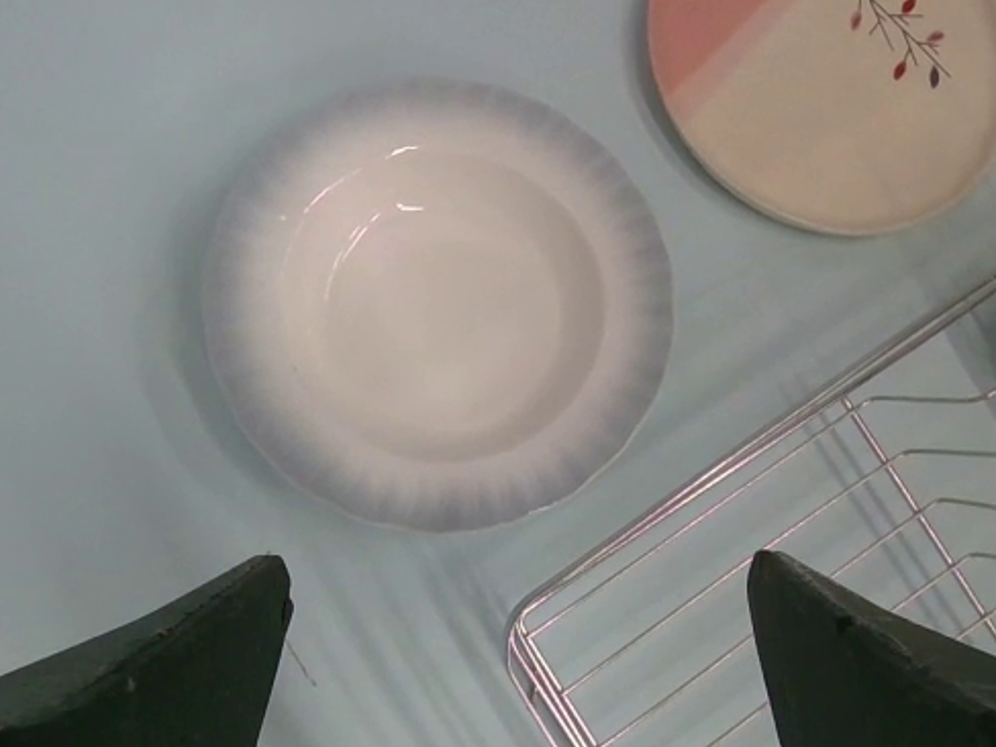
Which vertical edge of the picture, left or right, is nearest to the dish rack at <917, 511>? right
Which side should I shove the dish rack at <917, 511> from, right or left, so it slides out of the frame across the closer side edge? left
